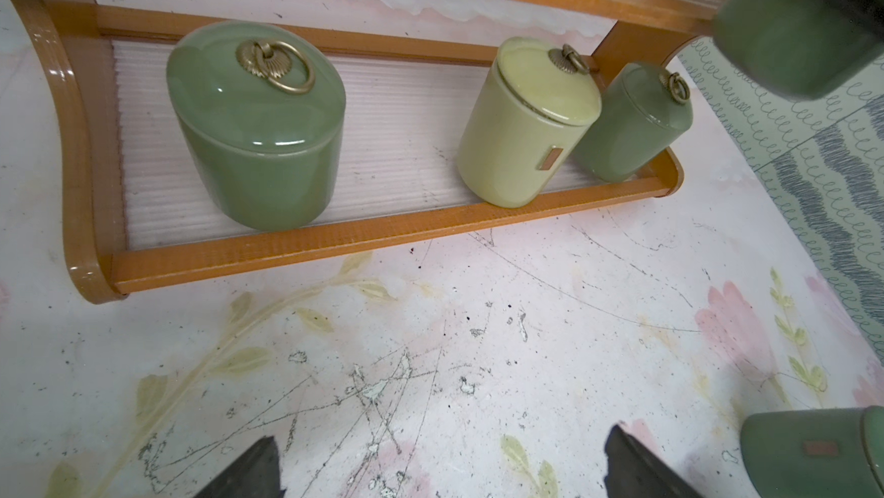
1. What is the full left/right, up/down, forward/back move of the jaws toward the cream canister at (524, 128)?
2.0 inches right, 2.5 inches up, 6.6 inches forward
